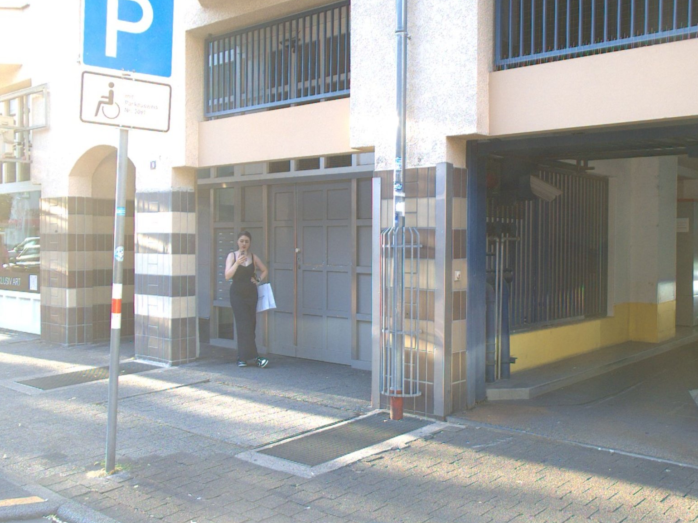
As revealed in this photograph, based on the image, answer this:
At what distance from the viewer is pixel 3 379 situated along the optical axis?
8.49 metres

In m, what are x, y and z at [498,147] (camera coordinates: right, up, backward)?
(1.29, 0.94, -6.26)

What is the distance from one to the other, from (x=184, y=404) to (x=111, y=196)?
17.2 feet

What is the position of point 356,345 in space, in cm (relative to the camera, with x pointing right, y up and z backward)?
(10, -95, -872)

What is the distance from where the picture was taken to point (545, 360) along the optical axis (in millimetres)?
8007

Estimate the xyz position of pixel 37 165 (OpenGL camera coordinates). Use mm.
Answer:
(-4621, 1352, -11085)

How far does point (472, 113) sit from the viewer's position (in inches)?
233

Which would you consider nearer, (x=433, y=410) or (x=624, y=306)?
(x=433, y=410)

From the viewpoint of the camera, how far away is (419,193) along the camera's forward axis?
627 centimetres

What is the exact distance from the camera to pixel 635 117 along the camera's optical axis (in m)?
5.18

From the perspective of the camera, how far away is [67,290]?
1050 centimetres

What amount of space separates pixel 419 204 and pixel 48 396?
4102mm

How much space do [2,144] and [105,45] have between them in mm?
7424

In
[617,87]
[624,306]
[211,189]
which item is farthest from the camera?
[211,189]

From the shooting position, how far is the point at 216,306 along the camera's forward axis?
1065cm

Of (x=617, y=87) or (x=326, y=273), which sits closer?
(x=617, y=87)

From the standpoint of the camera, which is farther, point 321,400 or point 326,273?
point 326,273

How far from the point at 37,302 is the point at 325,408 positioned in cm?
665

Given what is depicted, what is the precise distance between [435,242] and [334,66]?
2234 mm

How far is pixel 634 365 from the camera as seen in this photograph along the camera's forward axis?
841 cm

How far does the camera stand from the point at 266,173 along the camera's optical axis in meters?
9.80

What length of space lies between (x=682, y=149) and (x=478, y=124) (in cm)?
188

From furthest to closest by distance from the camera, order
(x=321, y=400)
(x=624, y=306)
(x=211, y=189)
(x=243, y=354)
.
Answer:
1. (x=211, y=189)
2. (x=624, y=306)
3. (x=243, y=354)
4. (x=321, y=400)
